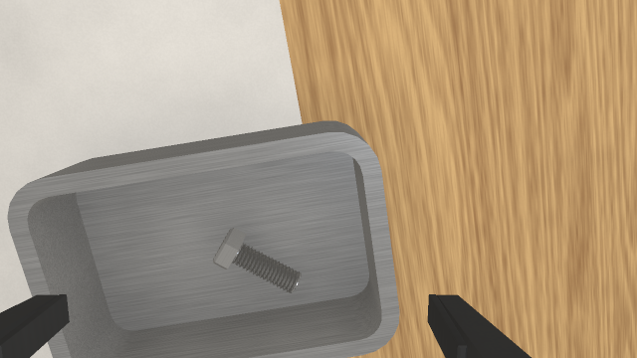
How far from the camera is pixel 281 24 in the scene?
17.5 centimetres

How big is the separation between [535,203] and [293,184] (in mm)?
106

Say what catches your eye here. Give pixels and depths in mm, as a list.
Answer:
- bolt (255, 262): 182 mm
- tray (175, 233): 190 mm

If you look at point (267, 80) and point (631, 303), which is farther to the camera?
point (631, 303)

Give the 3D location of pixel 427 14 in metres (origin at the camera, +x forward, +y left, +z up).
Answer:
(0.175, -0.043, 0.064)

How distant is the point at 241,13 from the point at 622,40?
0.152 metres

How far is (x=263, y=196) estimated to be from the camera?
7.37 inches

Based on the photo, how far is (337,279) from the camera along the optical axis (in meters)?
0.197

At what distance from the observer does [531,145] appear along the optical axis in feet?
0.620

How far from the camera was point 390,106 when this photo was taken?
18.3 cm

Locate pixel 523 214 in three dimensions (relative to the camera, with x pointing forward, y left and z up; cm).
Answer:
(19.6, -8.9, -1.5)

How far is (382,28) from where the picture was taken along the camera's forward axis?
0.176 m

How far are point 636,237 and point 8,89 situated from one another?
0.894 ft

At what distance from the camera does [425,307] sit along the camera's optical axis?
8.07 inches

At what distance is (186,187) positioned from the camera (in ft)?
0.608

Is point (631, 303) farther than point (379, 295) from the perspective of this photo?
Yes

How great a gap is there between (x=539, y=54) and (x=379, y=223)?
0.319ft
